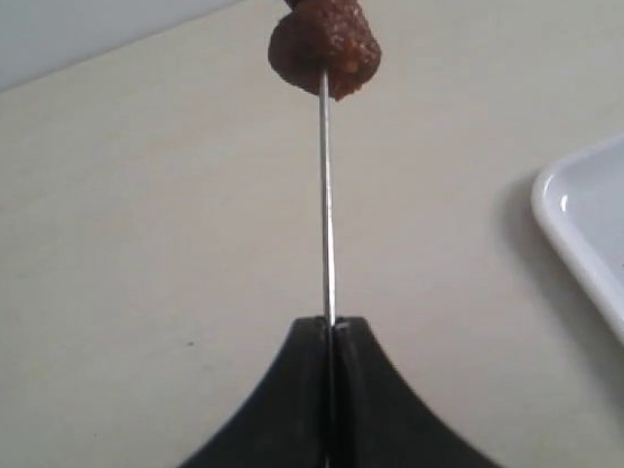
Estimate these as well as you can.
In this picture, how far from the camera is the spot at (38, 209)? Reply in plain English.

The estimated depth of the spot at (38, 209) from the camera is 329 millimeters.

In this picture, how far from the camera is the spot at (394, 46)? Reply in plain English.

The estimated depth of the spot at (394, 46) from the camera is 352 millimeters.

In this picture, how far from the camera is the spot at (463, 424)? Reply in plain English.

The estimated depth of the spot at (463, 424) from the camera is 240 millimeters.

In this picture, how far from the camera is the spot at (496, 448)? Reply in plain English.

The estimated depth of the spot at (496, 448) from the camera is 234 millimeters.

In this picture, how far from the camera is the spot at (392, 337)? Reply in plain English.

The estimated depth of the spot at (392, 337) from the camera is 262 millimeters.

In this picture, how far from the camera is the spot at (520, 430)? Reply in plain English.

The estimated depth of the spot at (520, 430) from the camera is 236 millimeters.

